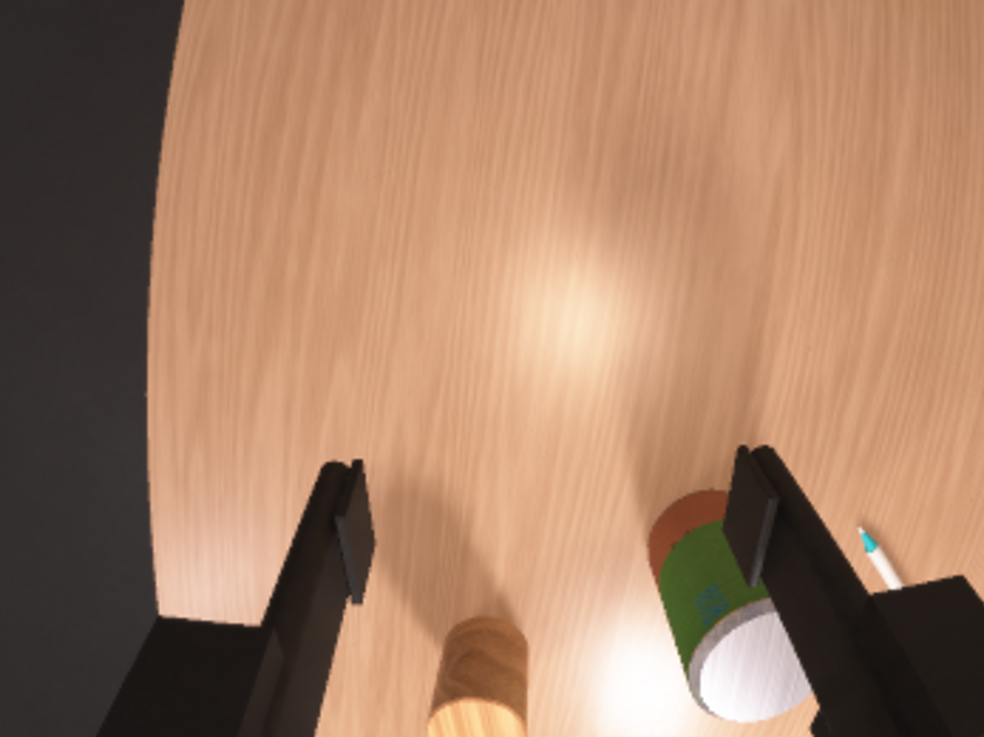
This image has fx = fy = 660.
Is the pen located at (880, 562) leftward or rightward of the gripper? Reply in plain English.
My answer: right.
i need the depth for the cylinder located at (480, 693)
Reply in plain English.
0.293 m or so.
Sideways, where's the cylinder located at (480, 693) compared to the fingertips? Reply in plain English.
0.015 m left, roughly.
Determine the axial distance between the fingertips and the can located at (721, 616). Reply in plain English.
0.071 m in the pointing direction.
